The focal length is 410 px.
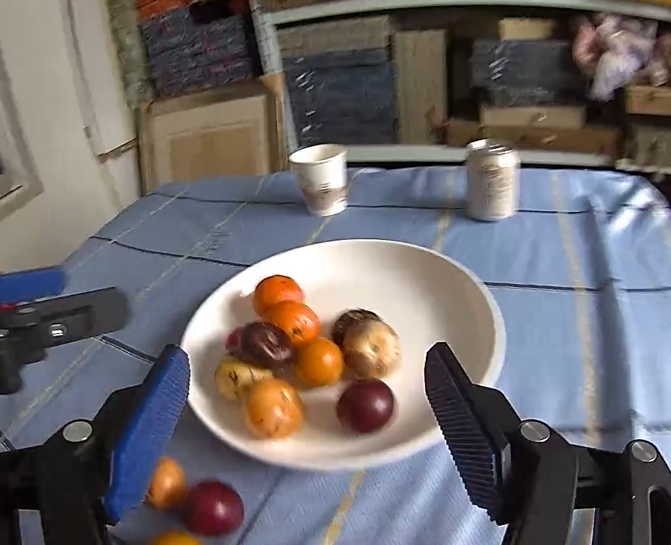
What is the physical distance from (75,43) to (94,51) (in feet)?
0.318

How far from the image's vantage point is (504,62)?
3.552 ft

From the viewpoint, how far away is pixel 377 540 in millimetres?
206

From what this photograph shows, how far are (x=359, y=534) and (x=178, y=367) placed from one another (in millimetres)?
176

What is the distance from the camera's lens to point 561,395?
0.266 meters

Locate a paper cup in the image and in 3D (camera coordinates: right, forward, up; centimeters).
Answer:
[321, 179], at (-1.7, 52.5, 12.1)

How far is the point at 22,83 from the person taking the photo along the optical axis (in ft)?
3.232

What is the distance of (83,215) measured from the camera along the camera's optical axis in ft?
4.397

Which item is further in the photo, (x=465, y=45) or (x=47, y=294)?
(x=465, y=45)

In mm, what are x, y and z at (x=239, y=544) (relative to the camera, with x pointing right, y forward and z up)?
(-56, 209, -171)

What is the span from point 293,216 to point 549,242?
34.2cm

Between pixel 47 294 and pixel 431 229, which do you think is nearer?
pixel 47 294

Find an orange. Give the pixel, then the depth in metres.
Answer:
[320, 361], 0.284 metres

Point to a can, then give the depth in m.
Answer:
(493, 181), 0.449 m

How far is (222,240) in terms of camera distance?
1.764 feet

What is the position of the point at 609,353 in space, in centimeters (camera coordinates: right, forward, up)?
(22.8, 28.0, -7.1)

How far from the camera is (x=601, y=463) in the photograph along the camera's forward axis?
71 millimetres

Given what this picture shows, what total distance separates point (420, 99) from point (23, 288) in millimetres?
1314

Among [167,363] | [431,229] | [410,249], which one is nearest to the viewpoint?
[167,363]

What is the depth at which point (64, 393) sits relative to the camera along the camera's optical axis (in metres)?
0.325
